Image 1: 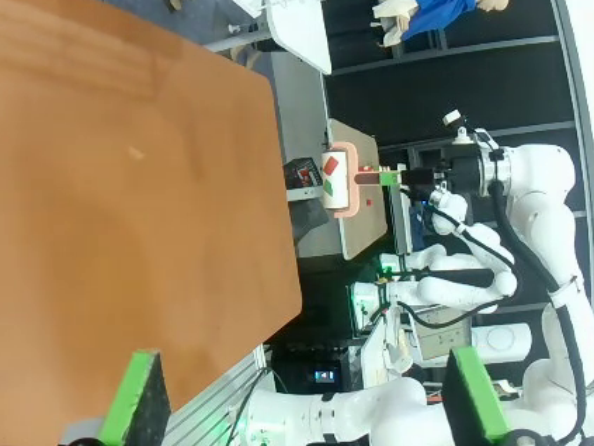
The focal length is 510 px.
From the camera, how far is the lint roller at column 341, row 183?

90.0 cm.

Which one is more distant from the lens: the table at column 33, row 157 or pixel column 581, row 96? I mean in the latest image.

Pixel column 581, row 96.

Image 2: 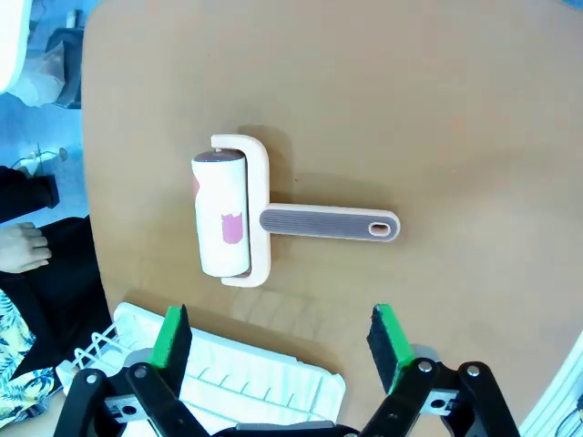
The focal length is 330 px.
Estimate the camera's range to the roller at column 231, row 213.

25.0 cm.

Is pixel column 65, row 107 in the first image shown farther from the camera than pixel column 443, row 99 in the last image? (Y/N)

Y.

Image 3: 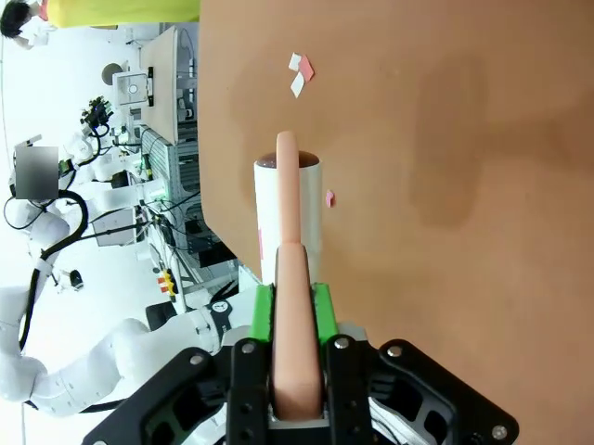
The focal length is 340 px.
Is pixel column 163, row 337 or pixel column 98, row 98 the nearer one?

Pixel column 163, row 337.

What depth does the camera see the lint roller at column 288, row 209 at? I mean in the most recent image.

17.0 cm.

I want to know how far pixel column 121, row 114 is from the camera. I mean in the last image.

337.5 cm.

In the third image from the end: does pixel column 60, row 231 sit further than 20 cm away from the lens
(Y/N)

Y.

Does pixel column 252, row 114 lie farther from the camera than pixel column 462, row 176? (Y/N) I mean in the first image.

Y.

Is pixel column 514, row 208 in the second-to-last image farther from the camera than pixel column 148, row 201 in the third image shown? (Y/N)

N.

